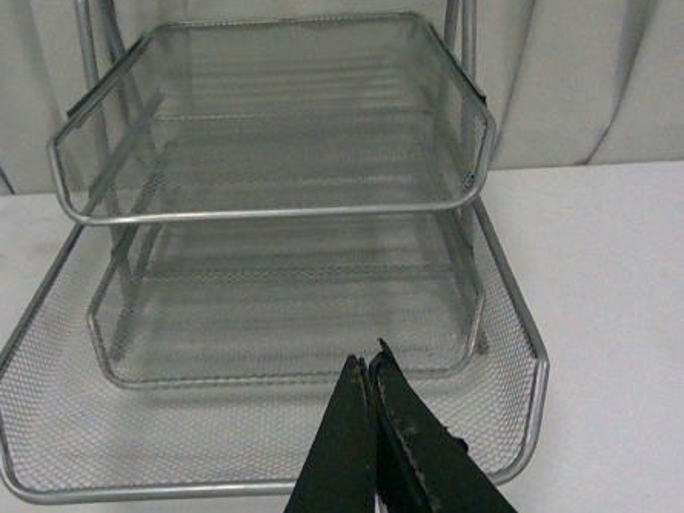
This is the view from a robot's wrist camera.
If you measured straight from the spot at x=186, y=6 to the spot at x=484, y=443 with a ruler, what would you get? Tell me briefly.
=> Just about 48.3 centimeters.
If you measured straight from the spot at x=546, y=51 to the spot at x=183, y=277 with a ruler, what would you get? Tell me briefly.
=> Just about 42.4 centimeters.
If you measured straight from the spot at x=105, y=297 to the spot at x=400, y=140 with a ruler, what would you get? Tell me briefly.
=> Just about 29.1 centimeters.
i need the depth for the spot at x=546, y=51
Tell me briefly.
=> Approximately 62.6 centimeters.
